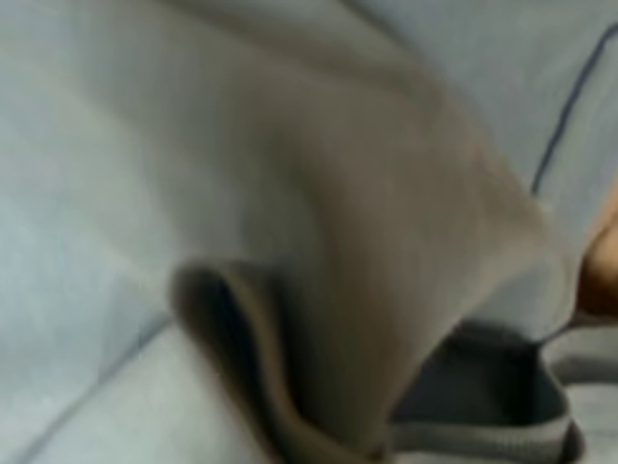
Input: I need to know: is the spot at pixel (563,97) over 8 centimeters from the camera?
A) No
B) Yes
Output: B
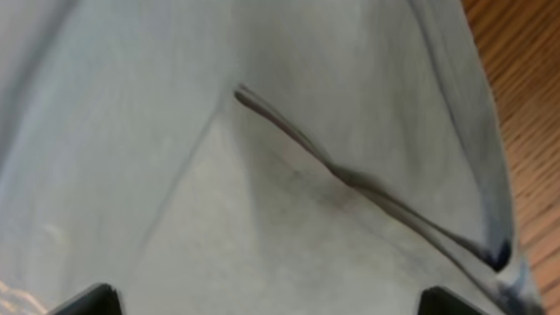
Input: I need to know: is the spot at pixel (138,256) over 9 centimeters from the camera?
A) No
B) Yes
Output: B
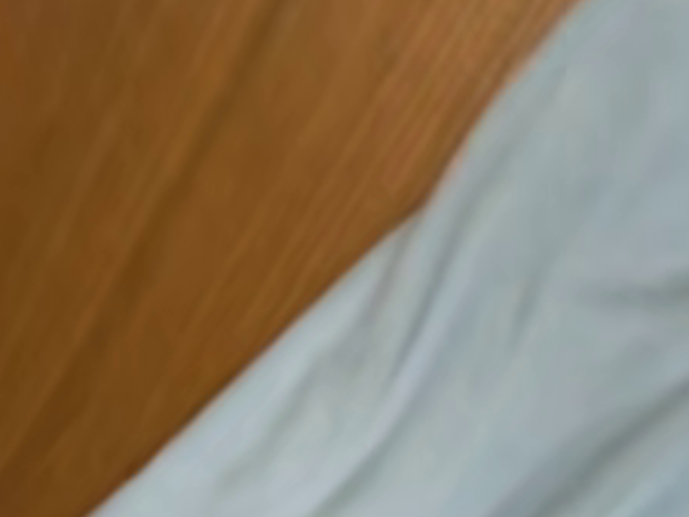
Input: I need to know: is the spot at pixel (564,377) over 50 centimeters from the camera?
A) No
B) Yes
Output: A
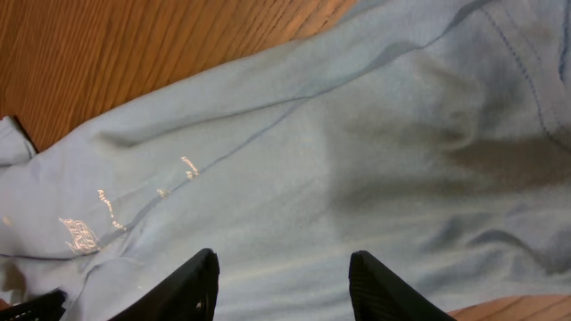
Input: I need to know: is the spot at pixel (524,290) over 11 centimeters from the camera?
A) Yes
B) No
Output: A
